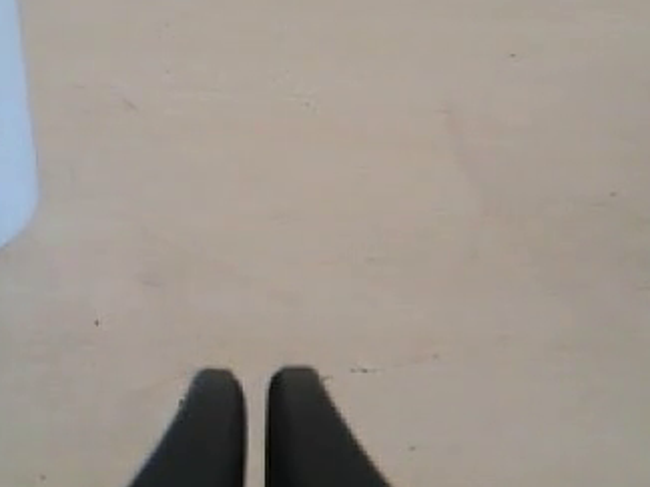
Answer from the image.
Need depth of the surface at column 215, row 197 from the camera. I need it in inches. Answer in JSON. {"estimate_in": 16.9}
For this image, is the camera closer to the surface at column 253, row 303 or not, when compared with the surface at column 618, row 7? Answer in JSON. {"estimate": true}
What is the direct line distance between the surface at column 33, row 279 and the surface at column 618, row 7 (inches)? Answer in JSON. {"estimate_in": 15.6}
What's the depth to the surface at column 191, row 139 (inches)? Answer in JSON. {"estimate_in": 18.3}
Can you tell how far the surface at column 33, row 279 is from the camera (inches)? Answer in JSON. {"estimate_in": 15.1}
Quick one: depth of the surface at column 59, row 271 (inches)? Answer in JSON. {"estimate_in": 15.3}
